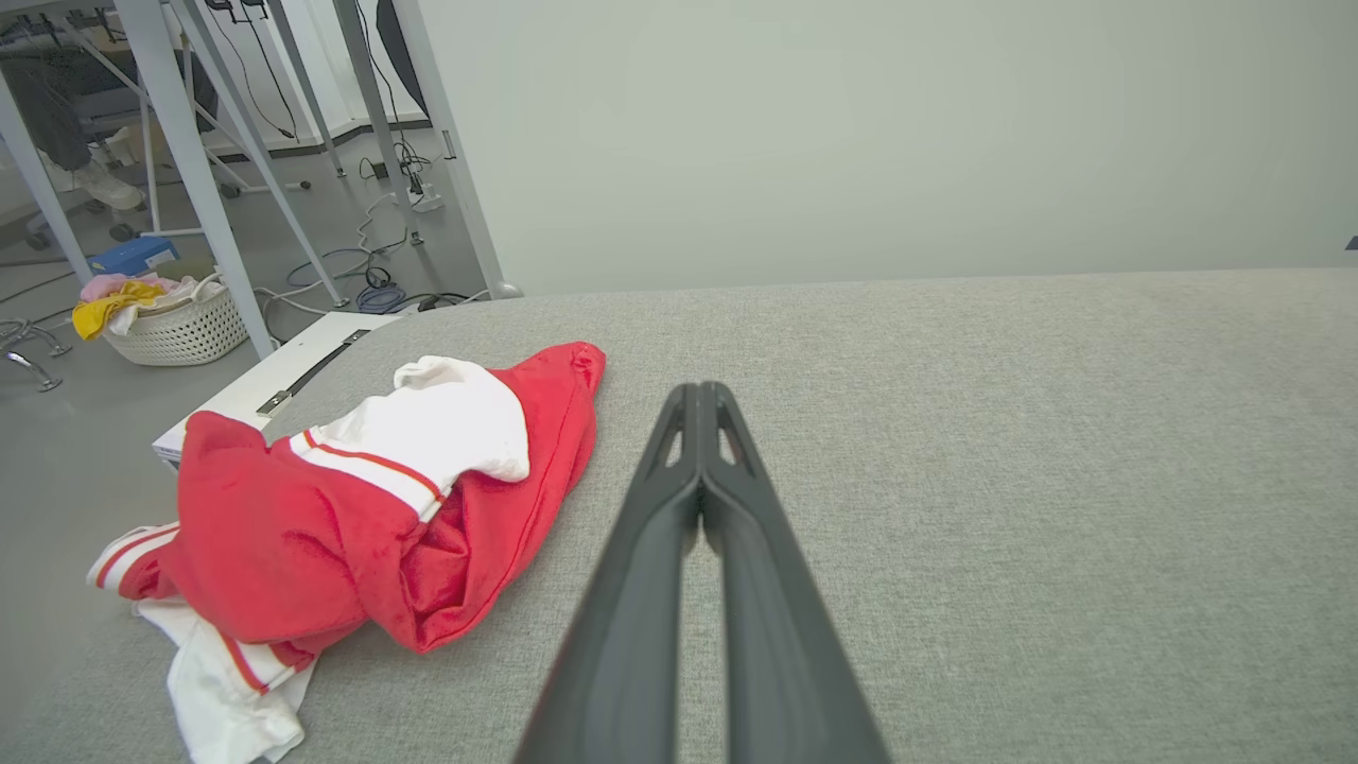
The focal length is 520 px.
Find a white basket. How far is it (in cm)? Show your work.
Pixel: (181, 335)
Edge pixels: (163, 308), (191, 364)
Size in pixels = sqrt((191 - 163)^2 + (364 - 308)^2) = 63 px
True size: about 13.0 cm
Distance from the camera = focal length * true size / size in pixels = 520 * 13.0 / 63 = 107.3 cm
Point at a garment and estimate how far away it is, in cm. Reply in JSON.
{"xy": [375, 521], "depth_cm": 20.0}
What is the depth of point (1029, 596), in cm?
21.6
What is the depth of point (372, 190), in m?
2.039
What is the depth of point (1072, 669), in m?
0.194
